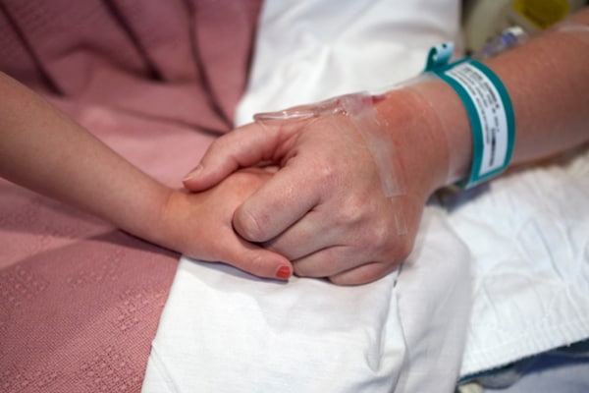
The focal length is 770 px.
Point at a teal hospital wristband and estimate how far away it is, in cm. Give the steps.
Position in the image: (479, 111)
Edges: (452, 43), (502, 171)
Apparent size = sqrt((502 - 452)^2 + (171 - 43)^2) = 137 px
Real size: about 7.5 cm
Depth = focal length * real size / apparent size = 770 * 7.5 / 137 = 42.2 cm
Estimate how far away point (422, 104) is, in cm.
42.4
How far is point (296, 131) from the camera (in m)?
0.402
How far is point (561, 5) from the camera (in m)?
0.495
